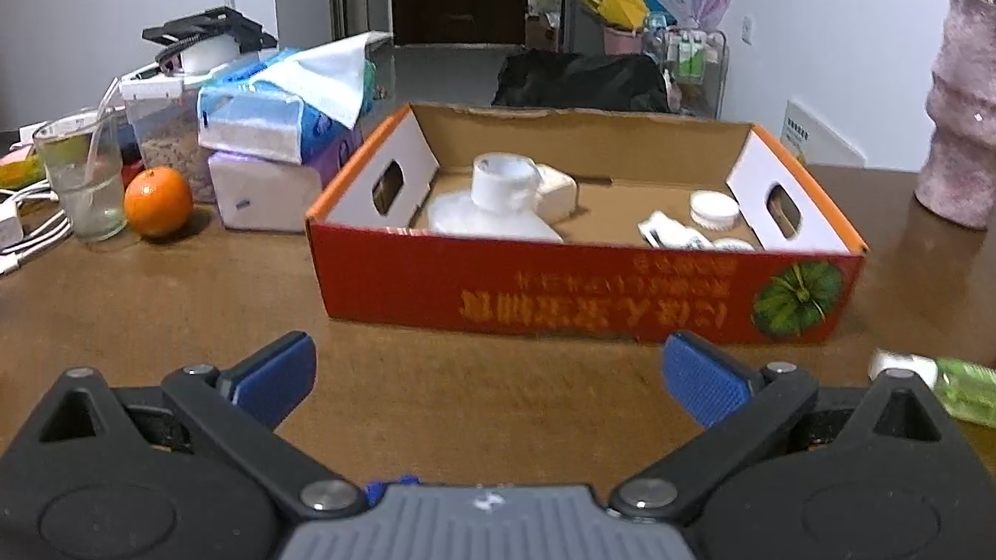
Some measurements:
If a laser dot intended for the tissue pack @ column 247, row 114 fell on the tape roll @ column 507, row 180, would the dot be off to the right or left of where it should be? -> right
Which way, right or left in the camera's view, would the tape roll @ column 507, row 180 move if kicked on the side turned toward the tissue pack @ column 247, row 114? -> right
